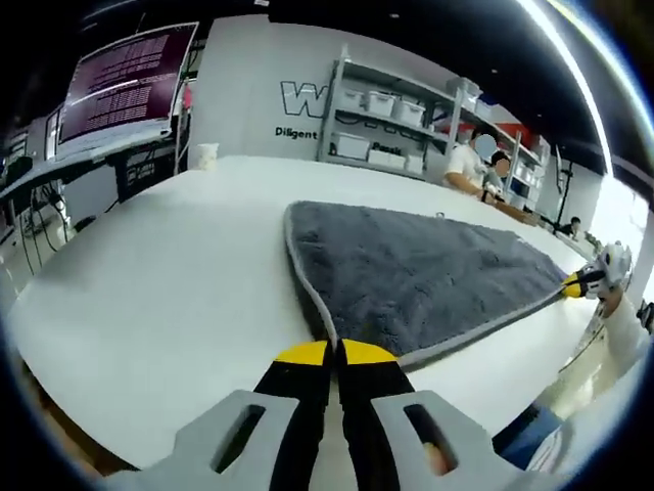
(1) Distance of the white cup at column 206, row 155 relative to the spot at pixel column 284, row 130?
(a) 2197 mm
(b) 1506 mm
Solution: (a)
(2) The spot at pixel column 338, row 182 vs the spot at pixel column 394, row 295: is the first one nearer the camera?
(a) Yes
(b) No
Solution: (b)
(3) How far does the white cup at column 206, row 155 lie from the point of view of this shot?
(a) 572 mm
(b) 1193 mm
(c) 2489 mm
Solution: (a)
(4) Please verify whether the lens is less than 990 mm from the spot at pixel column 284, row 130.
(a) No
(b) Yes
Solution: (a)
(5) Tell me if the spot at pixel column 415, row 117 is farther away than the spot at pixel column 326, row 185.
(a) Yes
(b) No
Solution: (a)
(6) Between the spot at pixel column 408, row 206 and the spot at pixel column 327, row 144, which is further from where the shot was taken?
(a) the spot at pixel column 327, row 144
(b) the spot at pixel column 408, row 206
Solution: (a)
